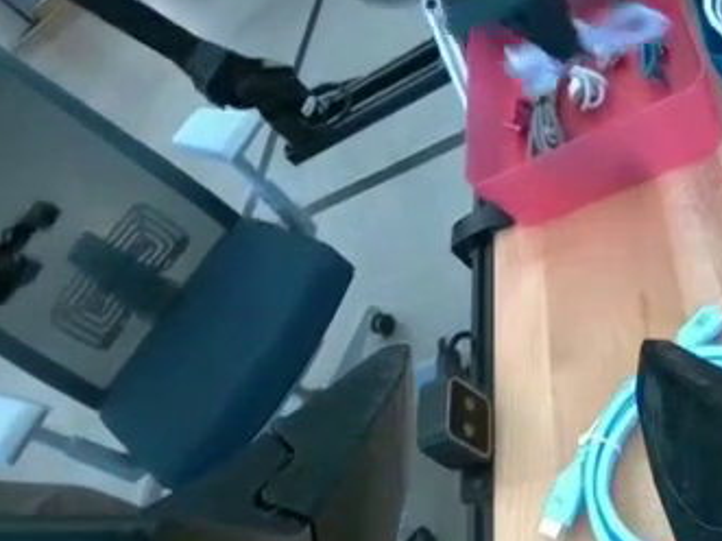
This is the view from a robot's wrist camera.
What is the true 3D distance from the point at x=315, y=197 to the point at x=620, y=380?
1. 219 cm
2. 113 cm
1. 219 cm
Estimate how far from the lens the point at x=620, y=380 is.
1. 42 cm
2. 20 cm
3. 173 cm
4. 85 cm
1. 42 cm
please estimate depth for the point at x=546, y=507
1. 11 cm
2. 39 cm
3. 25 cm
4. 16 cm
2. 39 cm
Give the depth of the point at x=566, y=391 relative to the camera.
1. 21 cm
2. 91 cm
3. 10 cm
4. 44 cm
4. 44 cm
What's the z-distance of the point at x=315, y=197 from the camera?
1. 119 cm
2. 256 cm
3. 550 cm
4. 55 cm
2. 256 cm
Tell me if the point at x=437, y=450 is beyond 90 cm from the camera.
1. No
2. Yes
1. No
